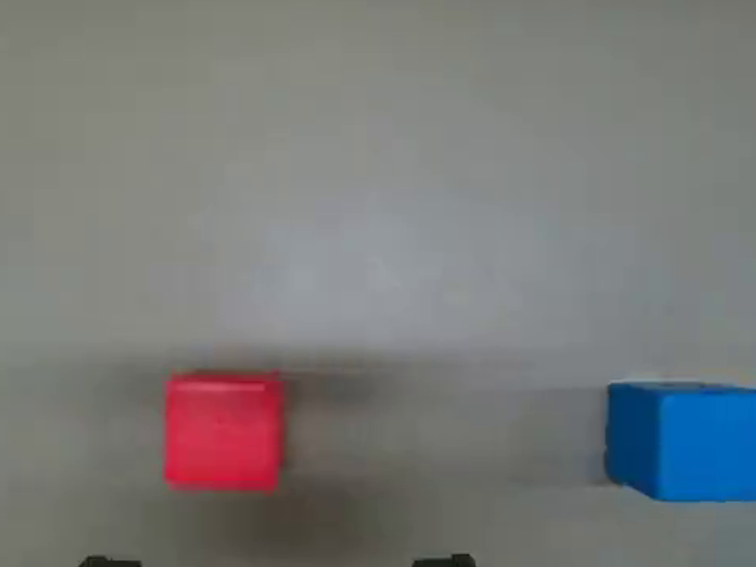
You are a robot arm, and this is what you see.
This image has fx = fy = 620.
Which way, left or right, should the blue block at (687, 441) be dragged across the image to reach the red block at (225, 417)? left
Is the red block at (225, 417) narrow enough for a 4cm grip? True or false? False.
